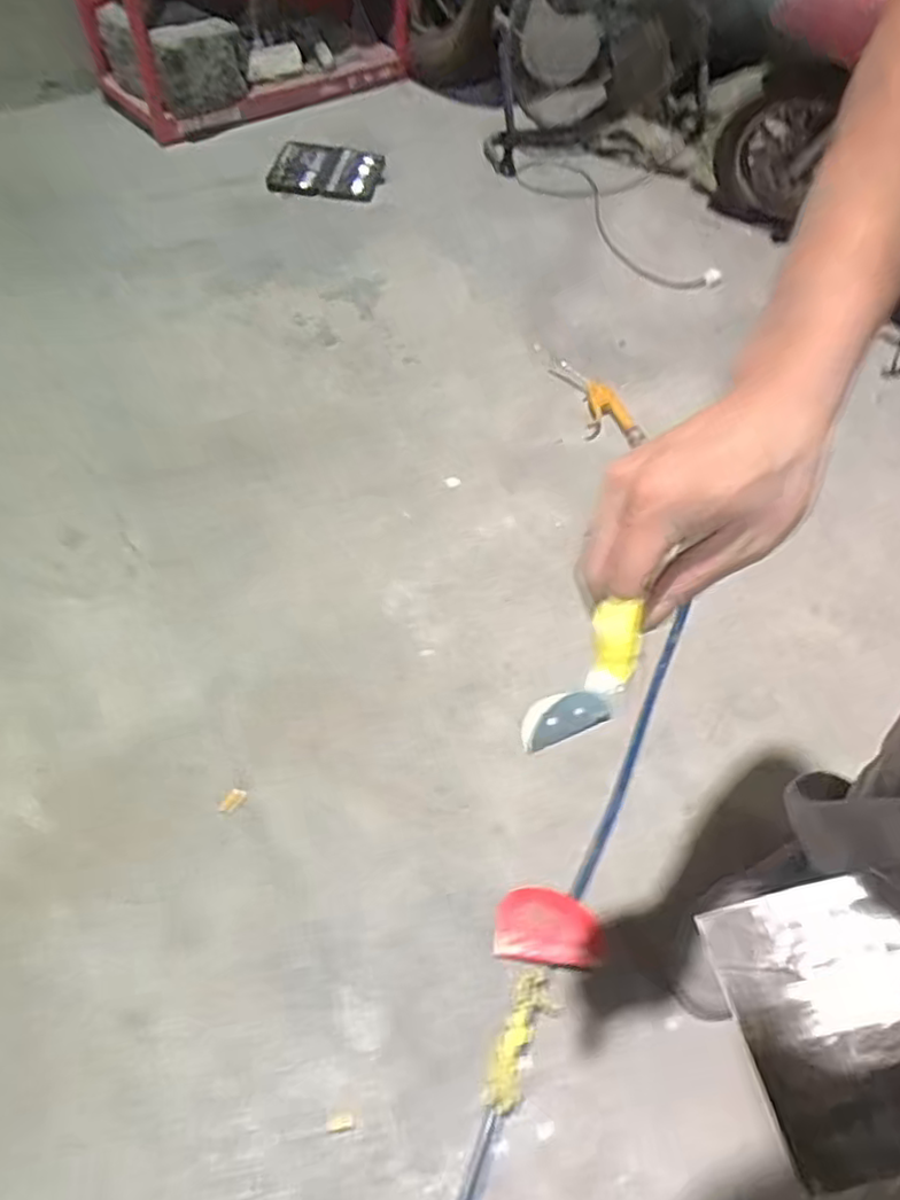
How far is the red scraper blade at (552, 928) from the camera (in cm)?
77.6
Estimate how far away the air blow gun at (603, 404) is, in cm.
128.2
